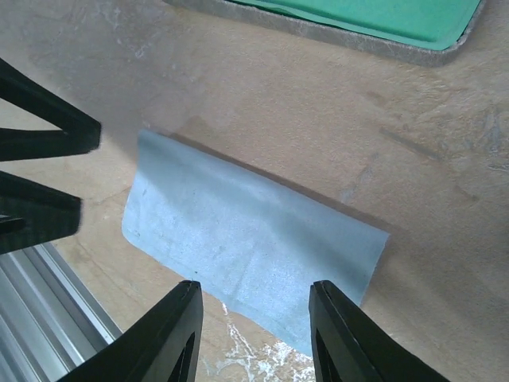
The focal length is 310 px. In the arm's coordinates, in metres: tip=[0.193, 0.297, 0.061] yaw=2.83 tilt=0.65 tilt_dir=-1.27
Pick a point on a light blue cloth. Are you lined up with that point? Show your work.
Light blue cloth: pixel (232, 230)
Where the gripper would land if lowered vertically: (303, 268)
Error right in the picture ≈ -0.037 m
Error up in the picture ≈ 0.017 m
Picture right, in the arm's axes = (cos(yaw), sin(yaw)) = (cos(2.83), sin(2.83)) = (-0.952, 0.307)
Picture up, in the arm's axes = (-sin(yaw), cos(yaw)) = (-0.307, -0.952)
Move = error right * picture right + error up * picture up = -0.037 * (-0.952, 0.307) + 0.017 * (-0.307, -0.952) = (0.030, -0.028) m
Goal = tip + move = (0.193, 0.297) + (0.030, -0.028) = (0.223, 0.269) m
Length of the move = sqrt(0.030^2 + (-0.028)^2) = 0.041 m
Lined up (within 0.02 m)? 0.041 >= 0.02, so no
